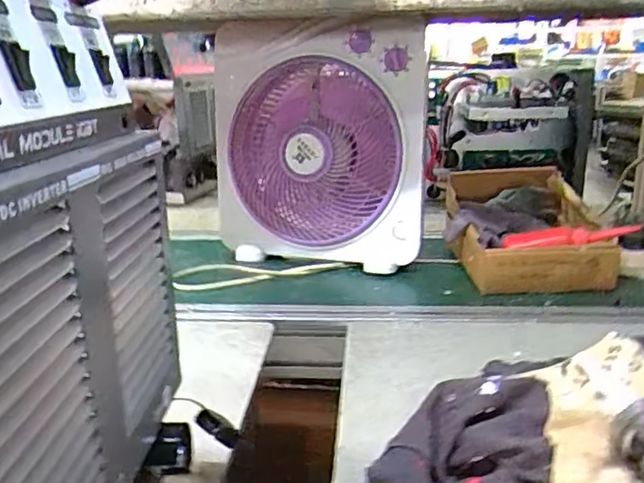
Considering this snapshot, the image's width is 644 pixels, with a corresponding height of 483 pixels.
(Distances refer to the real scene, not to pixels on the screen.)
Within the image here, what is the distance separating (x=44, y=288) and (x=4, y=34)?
0.111 m

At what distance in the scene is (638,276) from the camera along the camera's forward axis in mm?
821

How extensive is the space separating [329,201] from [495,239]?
0.236 metres

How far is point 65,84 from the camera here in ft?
0.981

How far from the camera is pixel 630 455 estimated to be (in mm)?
400

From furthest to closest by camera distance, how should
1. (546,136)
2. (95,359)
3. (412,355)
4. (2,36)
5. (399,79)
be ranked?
1. (546,136)
2. (399,79)
3. (412,355)
4. (95,359)
5. (2,36)

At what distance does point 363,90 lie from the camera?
848 millimetres

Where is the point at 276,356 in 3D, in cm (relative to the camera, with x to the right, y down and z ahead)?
(-5.5, 13.9, 72.9)

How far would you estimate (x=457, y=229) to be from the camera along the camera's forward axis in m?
0.823

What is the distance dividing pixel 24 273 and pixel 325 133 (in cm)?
64.8

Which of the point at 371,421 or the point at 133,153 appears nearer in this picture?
the point at 133,153

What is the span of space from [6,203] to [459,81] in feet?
3.698

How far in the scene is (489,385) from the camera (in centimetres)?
43.5

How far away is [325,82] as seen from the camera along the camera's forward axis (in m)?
0.860

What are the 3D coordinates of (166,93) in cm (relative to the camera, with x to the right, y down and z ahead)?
(-31.9, -30.3, 123.7)

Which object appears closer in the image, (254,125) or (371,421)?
(371,421)

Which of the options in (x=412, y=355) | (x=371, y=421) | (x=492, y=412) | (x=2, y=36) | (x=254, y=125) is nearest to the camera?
(x=2, y=36)

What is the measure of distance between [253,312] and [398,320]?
0.582 ft

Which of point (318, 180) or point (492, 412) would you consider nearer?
point (492, 412)

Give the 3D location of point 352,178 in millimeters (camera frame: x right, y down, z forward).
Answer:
(43, -88, 849)

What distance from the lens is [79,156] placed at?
28.8 centimetres

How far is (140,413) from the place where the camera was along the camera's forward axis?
34.7cm

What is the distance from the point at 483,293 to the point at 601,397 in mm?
309
